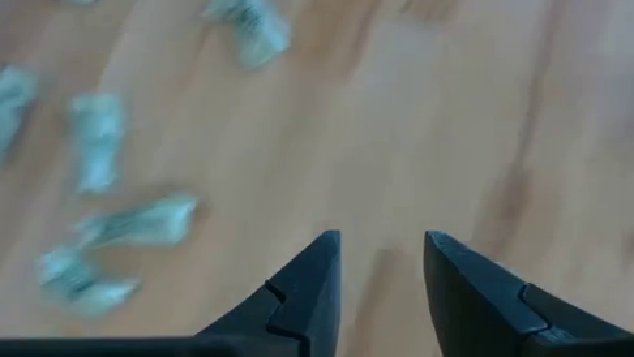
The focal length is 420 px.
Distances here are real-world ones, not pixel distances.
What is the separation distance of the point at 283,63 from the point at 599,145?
18.2 cm

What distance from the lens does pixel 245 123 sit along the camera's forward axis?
0.771ft

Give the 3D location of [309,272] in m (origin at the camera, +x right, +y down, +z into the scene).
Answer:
(-0.001, 0.018, 0.081)

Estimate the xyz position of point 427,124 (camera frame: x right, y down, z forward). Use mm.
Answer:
(61, -30, 230)

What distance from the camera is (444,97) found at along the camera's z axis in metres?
0.233

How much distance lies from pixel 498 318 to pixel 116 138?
0.219 metres

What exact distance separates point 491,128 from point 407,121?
46mm

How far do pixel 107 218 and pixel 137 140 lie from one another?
0.044 metres

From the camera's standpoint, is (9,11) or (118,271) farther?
(9,11)

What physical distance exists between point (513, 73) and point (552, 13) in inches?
1.88

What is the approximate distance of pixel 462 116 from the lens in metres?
0.230

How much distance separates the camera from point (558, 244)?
0.699 ft

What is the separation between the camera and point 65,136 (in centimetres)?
23.8

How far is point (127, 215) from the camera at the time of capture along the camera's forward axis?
0.717 feet

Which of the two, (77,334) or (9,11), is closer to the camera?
(77,334)

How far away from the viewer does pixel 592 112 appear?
22.7 centimetres

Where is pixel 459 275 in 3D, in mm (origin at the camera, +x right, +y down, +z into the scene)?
(28, 19, 81)

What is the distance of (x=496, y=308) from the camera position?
0.067m

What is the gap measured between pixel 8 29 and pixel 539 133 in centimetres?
30.4

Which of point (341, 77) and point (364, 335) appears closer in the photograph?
point (364, 335)

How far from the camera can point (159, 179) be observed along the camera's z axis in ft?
0.756
